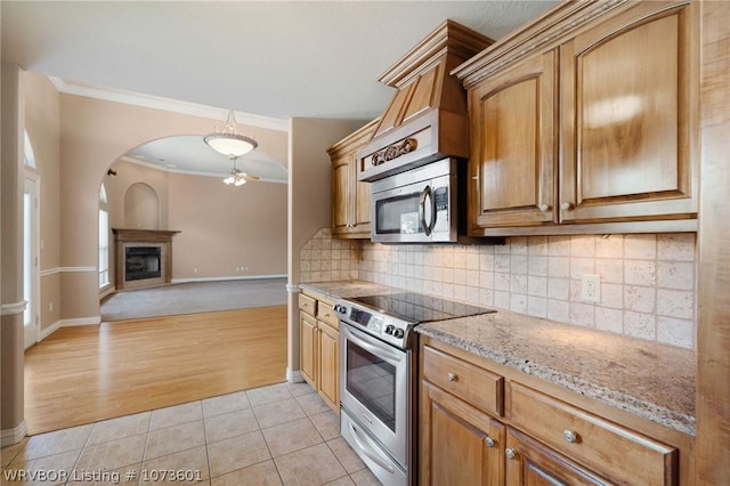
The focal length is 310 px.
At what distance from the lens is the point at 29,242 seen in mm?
3795

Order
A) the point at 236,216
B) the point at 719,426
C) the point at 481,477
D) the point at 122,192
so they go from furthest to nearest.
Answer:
the point at 236,216
the point at 122,192
the point at 481,477
the point at 719,426

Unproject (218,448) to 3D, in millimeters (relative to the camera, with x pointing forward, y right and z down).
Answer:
(2078, -970, 1363)

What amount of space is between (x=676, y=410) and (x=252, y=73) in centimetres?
269

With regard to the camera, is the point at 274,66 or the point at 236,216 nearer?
the point at 274,66

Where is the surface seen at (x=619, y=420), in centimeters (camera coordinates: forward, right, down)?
(85, 69, 48)

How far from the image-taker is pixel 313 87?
246cm

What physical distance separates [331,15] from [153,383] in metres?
3.43

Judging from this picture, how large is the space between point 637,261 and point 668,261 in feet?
0.33

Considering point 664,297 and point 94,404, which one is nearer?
point 664,297

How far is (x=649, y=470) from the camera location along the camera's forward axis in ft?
2.60

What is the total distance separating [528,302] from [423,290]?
872 mm

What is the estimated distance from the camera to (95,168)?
4.89 metres

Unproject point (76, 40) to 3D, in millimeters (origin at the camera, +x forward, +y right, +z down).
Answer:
(1844, -1692, -1189)

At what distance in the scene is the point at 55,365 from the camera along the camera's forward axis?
11.1ft

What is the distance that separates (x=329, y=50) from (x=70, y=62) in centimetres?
171

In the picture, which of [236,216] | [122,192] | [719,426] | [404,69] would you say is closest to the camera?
[719,426]

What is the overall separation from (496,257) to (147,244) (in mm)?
9399

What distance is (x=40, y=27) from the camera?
1736mm

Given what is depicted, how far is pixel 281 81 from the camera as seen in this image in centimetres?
237

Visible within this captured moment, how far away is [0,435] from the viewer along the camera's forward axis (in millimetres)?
2047

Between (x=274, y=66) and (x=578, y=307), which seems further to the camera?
(x=274, y=66)

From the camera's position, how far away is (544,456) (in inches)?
40.3
